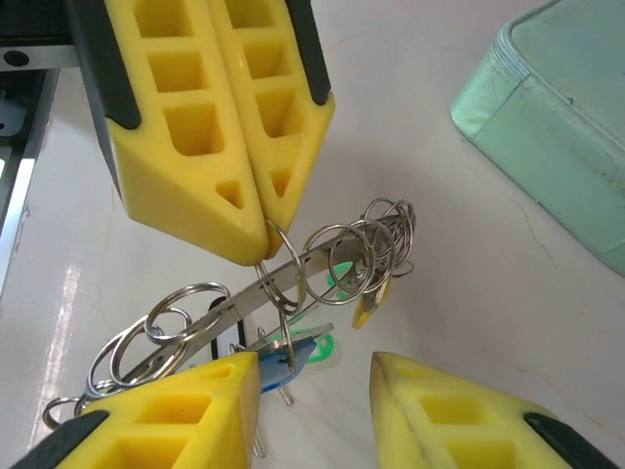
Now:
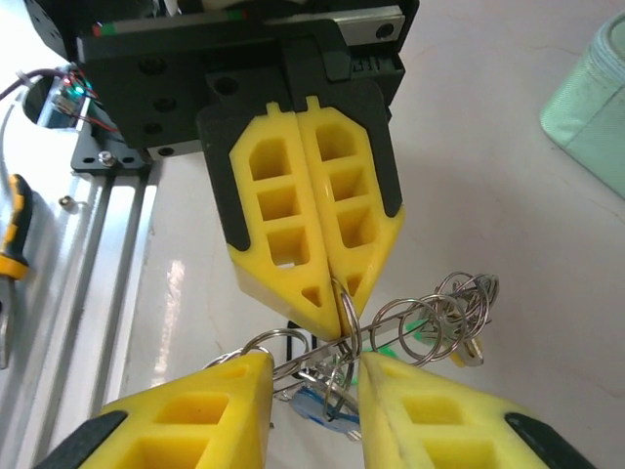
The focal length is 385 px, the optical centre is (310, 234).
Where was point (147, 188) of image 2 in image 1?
[23, 161]
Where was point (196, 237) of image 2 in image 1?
[86, 220]
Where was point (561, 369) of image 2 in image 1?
[475, 349]
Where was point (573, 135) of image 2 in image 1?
[480, 127]
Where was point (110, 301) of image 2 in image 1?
out of view
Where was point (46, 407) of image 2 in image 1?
out of view
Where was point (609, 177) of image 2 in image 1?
[511, 168]
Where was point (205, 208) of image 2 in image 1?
[98, 187]
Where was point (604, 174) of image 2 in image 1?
[507, 165]
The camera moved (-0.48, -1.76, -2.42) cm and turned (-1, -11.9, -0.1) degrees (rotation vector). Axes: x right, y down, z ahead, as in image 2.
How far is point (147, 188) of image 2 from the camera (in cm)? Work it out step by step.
Same point in image 1: (23, 161)
Lens distortion: small
Without the rotation = (23, 161) rotated by (1, 11.9, 0.1) degrees = (132, 163)
Shift in y = 163 - 188 = -25 px
Pixels from centre = 163 - 234 = -71 px
Depth = (focal length × move down - pixels from centre × move ahead) / shift = (385 × (-1.76) - (-71) × (-2.42)) / (-25) = (-677.6 - 171.82) / (-25) = -849.42 / (-25) = 34.0 cm
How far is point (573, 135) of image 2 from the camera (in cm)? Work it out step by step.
Same point in image 1: (480, 127)
Lens distortion: small
Without the rotation = (480, 127) rotated by (1, 11.9, 0.1) degrees = (588, 106)
Shift in y = 106 - 135 = -29 px
Pixels from centre = 106 - 234 = -128 px
Depth = (focal length × move down - pixels from centre × move ahead) / shift = (385 × (-1.76) - (-128) × (-2.42)) / (-29) = (-677.6 - 309.76) / (-29) = -987.36 / (-29) = 34.0 cm
